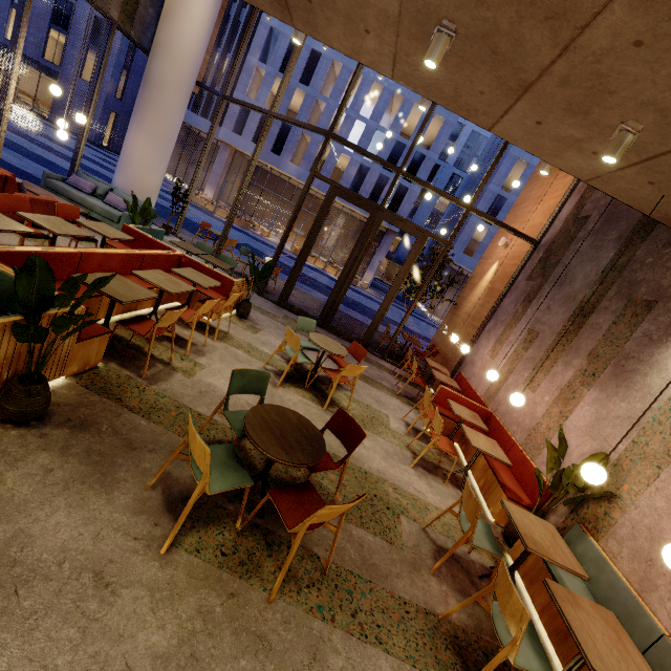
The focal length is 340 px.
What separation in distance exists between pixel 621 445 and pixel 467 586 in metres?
2.48

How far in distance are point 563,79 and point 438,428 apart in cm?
416

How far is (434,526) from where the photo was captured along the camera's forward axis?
12.9ft

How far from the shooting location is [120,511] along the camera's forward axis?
242 cm

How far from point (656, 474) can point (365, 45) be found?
5875 mm

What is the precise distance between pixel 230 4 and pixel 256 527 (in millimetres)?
42583

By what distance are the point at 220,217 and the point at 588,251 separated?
89.5 feet

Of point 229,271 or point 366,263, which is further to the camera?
point 366,263

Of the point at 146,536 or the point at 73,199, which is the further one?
the point at 73,199

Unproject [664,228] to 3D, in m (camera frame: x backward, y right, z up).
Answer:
(-4.97, 4.87, 1.59)

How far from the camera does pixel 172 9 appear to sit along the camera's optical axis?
8562 millimetres

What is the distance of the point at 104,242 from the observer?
5750mm

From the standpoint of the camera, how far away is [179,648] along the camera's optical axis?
190 centimetres

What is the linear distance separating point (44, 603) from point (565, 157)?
6372mm

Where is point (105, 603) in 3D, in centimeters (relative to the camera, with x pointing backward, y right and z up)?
(-192, -132, -153)

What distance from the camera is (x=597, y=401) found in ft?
15.1

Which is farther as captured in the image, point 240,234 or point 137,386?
point 240,234

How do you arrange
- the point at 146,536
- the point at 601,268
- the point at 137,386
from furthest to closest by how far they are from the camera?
the point at 601,268 → the point at 137,386 → the point at 146,536

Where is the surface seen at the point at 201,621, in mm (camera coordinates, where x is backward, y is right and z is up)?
(-2059, -820, -1753)

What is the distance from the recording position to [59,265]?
3992mm

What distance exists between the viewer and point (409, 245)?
55719mm

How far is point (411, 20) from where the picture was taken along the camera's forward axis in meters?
3.37

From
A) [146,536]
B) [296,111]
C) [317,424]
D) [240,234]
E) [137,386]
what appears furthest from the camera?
[296,111]
